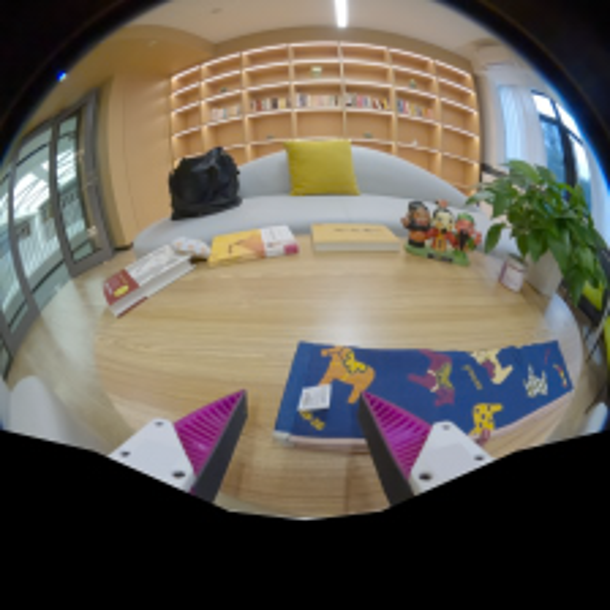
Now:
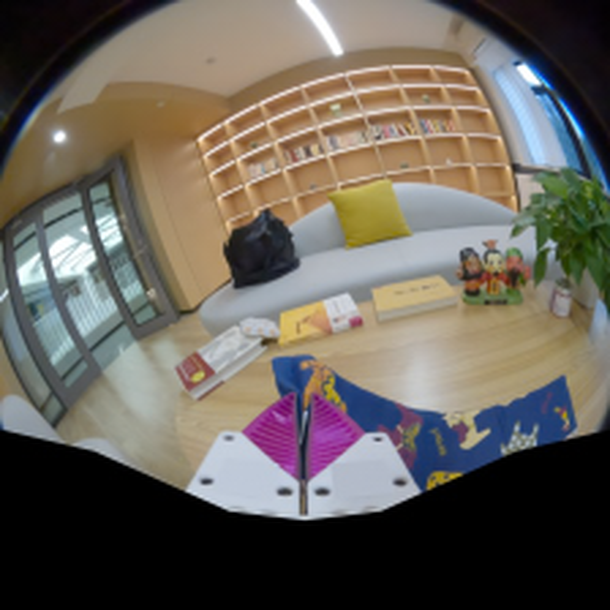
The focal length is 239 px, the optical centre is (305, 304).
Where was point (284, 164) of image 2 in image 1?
[247, 112]
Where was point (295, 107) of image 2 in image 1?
[276, 62]
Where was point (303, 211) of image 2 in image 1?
[255, 156]
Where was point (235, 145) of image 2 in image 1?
[205, 88]
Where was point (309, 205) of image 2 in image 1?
[261, 151]
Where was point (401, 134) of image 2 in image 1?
[374, 107]
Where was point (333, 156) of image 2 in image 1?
[298, 113]
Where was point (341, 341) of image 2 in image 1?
[274, 265]
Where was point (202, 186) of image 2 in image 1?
[162, 123]
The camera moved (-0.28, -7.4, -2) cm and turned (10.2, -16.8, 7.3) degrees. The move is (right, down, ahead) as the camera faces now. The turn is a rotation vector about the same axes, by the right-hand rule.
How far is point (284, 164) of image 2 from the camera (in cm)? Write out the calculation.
Match in image 1: (247, 112)
Lens distortion: too large to triangulate
Estimated depth ≈ 250.5 cm
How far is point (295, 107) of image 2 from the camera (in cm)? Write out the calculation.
Match in image 1: (276, 62)
Lens distortion: too large to triangulate
Estimated depth ≈ 207.1 cm
